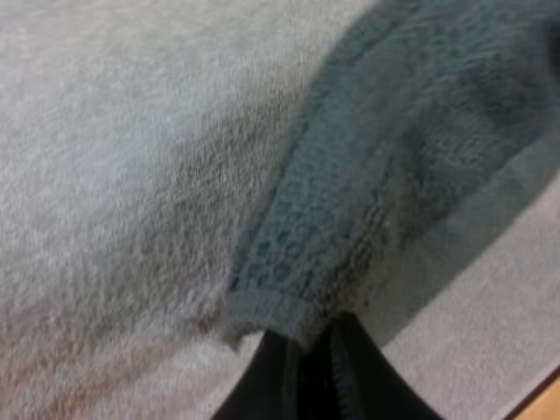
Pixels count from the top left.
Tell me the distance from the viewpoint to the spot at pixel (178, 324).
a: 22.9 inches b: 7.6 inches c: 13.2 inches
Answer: c
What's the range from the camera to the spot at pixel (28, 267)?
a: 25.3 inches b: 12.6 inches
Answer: b
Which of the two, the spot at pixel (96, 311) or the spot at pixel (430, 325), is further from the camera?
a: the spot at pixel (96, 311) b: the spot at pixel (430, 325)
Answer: b
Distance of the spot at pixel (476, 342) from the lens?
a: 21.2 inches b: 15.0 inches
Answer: b
